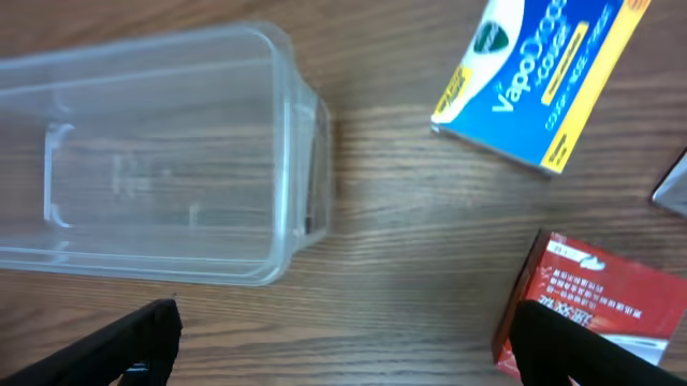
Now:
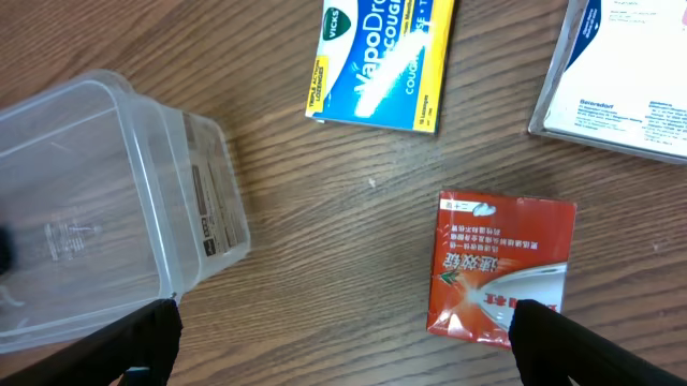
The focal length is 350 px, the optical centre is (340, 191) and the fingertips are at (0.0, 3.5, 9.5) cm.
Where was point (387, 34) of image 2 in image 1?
[543, 65]
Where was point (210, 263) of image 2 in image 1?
[304, 239]
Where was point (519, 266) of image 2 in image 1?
[613, 329]
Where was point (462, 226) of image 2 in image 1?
[564, 273]
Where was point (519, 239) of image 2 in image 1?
[621, 302]
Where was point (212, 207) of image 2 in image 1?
[315, 184]
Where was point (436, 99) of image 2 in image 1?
[573, 141]
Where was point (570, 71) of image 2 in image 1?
out of view
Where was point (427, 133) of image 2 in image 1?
[547, 172]
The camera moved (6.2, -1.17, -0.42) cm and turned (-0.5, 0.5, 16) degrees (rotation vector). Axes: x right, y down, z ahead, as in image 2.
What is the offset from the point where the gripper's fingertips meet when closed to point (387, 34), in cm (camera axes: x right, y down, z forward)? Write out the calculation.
Match in image 1: (543, 65)
Lens distortion: small
Corrected for the turn = (543, 65) rotated by (0.5, -0.5, -16) degrees = (497, 11)
Shift in x = 497 - 387 = 110 px
Pixels from centre = 497 - 340 = 157 px
Depth = (focal length · move right - pixels from centre · move ahead) / shift = (350 · 6.2 - 157 · (-0.42)) / 110 = (2170 - (-65.94)) / 110 = 2235.94 / 110 = 20.3 cm
Right of the camera = (x - centre x) · depth / focal length = (387 - 340) · 20.3 / 350 = 2.7 cm
Down from the camera = (y - centre y) · depth / focal length = (34 - 191) · 20.3 / 350 = -9.1 cm
Offset = (right, down, depth) - fingertips = (2.7, -9.1, 20.3) - (0.0, 3.5, 9.5) = (2.7, -12.6, 10.8) cm
Would closing now pinch that exact spot? no
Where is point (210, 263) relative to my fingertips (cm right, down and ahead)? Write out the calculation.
Match in image 1: (304, 239)
Lens distortion: small
Corrected for the turn = (304, 239) rotated by (0.5, -0.5, -16) degrees = (315, 244)
Shift in x = 315 - 210 = 105 px
Pixels from centre = 315 - 340 = -25 px
Depth = (focal length · move right - pixels from centre · move ahead) / shift = (350 · 6.2 - (-25) · (-0.42)) / 105 = (2170 - 10.5) / 105 = 2159.5 / 105 = 20.6 cm
Right of the camera = (x - centre x) · depth / focal length = (210 - 340) · 20.6 / 350 = -7.7 cm
Down from the camera = (y - centre y) · depth / focal length = (263 - 191) · 20.6 / 350 = 4.2 cm
Offset = (right, down, depth) - fingertips = (-7.7, 4.2, 20.6) - (0.0, 3.5, 9.5) = (-7.7, 0.7, 11.1) cm
Would closing now pinch that exact spot? no
